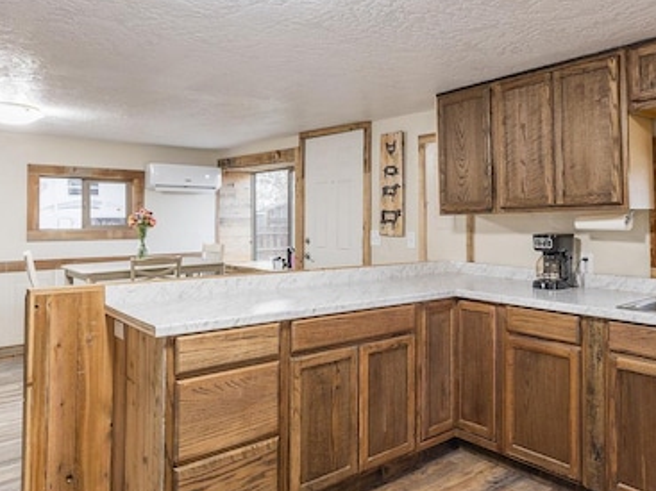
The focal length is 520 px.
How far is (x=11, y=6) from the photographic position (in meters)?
2.25

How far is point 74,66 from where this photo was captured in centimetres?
311

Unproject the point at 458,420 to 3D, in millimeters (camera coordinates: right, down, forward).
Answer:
(745, 980, 2921)

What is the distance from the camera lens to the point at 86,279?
441 centimetres

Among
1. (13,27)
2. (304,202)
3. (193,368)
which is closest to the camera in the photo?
(193,368)

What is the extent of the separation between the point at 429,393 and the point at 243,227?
4.41 metres

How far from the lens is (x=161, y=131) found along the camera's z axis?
5.29 m

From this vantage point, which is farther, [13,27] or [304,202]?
[304,202]

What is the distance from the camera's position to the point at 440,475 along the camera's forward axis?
2.69m

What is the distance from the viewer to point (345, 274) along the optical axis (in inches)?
128

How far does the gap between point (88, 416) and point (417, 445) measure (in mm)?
1518

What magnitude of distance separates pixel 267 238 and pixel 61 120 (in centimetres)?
255

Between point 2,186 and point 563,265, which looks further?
point 2,186

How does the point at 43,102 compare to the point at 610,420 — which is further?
the point at 43,102

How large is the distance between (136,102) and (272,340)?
8.37 ft

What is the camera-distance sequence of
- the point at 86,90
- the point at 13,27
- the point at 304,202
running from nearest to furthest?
the point at 13,27
the point at 86,90
the point at 304,202

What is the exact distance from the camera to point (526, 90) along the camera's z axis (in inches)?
111

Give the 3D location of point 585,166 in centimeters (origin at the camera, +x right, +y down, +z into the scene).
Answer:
(134, -41, 253)

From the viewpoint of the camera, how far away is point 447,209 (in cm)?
337

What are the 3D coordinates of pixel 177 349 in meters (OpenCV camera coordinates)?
(-0.52, 0.37, 2.03)

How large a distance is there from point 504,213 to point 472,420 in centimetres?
119

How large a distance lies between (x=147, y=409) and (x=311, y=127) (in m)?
3.27

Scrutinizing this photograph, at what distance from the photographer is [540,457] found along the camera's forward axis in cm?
249
